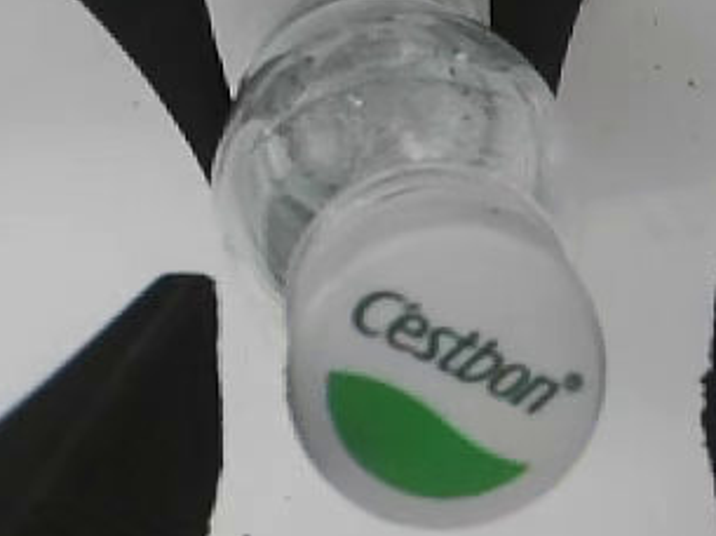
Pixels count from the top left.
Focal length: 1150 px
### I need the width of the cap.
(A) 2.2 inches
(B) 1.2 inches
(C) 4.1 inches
B

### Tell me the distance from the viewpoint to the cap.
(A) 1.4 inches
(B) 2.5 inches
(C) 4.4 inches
C

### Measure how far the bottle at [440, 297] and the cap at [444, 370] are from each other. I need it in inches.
0.3 inches

